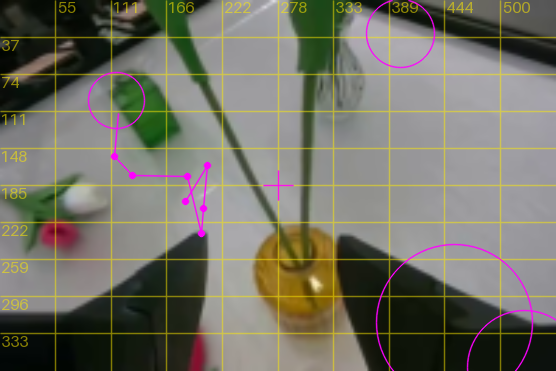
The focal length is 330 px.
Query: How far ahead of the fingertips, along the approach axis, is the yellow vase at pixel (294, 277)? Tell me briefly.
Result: 2.7 inches ahead.
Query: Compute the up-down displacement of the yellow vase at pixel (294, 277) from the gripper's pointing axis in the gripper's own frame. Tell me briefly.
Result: Move 2.5 inches down.
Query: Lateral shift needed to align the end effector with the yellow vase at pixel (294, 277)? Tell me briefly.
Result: It's 0.8 inches right.
